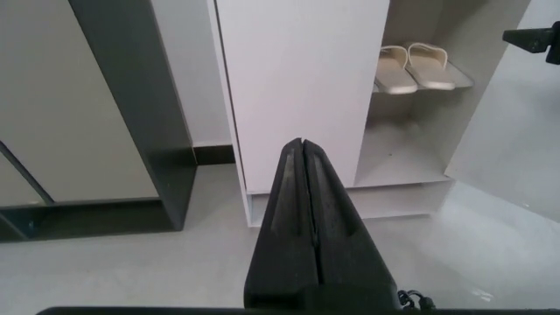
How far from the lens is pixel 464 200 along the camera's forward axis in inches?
31.57

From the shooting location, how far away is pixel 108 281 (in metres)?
0.66

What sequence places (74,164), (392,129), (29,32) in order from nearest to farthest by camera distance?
(29,32)
(74,164)
(392,129)

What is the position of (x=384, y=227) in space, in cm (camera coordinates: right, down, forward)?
(27.5, 17.3, 75.1)

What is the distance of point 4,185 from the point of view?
1.996ft

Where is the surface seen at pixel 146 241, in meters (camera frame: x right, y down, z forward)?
(-0.349, 0.209, 0.738)

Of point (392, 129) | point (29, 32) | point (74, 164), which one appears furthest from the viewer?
point (392, 129)

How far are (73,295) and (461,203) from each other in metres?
1.01

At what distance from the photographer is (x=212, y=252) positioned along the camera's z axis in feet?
2.33

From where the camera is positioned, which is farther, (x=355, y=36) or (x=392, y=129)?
(x=392, y=129)

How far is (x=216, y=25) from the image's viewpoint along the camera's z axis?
42.5 centimetres

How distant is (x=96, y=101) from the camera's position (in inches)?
19.47

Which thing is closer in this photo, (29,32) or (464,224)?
(29,32)

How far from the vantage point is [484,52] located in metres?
0.53

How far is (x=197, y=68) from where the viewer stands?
75.5 centimetres

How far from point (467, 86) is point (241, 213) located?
610 mm

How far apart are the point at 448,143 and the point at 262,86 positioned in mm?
461

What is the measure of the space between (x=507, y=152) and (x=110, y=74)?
74.2 centimetres

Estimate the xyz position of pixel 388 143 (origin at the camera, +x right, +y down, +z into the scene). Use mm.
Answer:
(293, -48, 769)

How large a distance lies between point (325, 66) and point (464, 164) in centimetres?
40.1

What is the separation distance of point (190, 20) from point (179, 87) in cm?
18.5

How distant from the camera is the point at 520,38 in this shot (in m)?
0.37

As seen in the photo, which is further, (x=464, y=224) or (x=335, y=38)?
(x=464, y=224)
